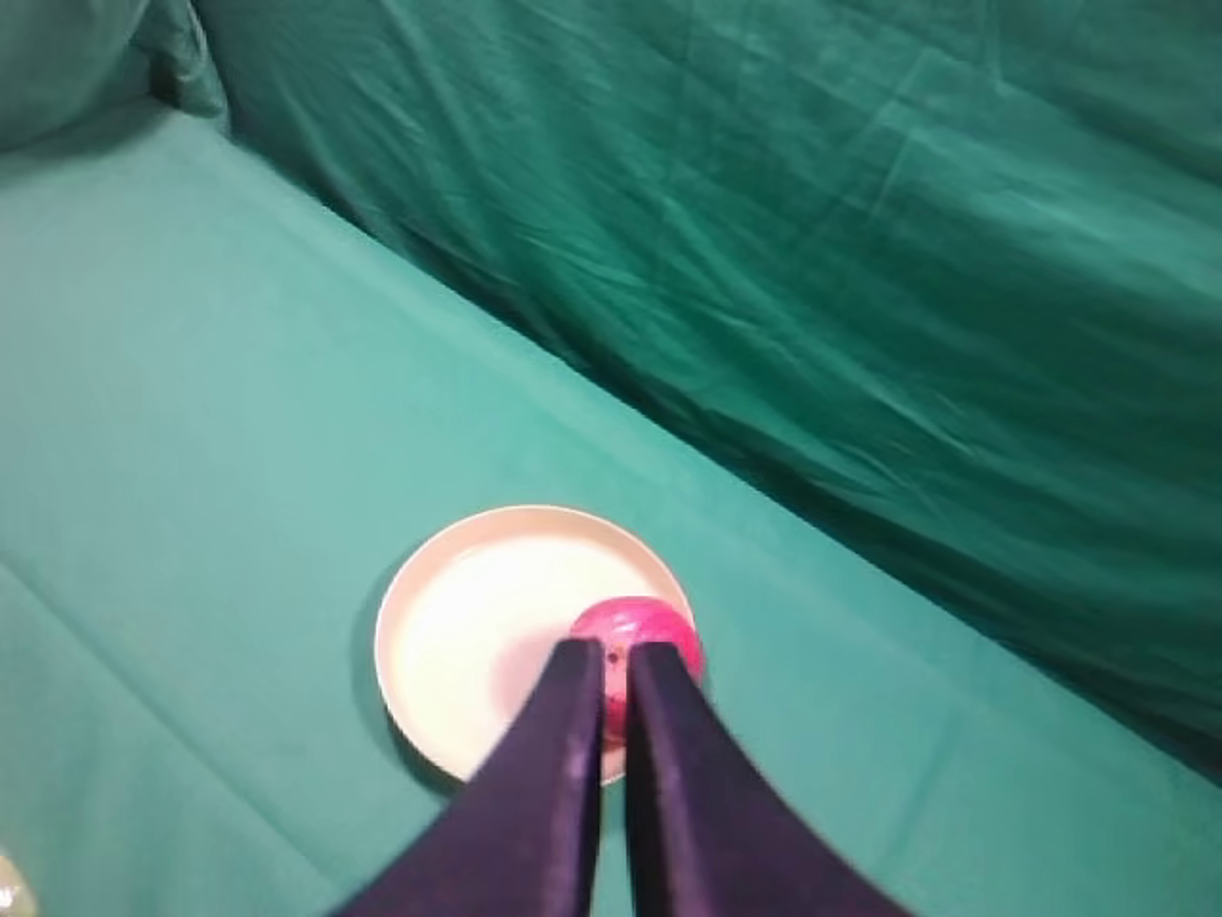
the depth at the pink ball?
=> 48.7 centimeters
